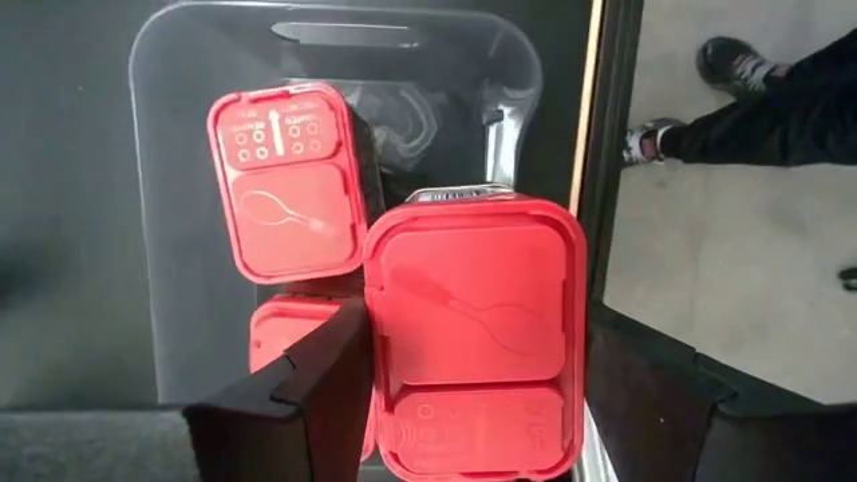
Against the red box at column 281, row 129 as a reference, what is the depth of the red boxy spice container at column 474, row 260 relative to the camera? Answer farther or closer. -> Closer
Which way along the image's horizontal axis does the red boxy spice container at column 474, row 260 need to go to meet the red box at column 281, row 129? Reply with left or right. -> Left
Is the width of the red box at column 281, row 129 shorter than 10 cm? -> Yep
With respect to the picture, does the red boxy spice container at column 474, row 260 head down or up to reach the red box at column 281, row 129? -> Up
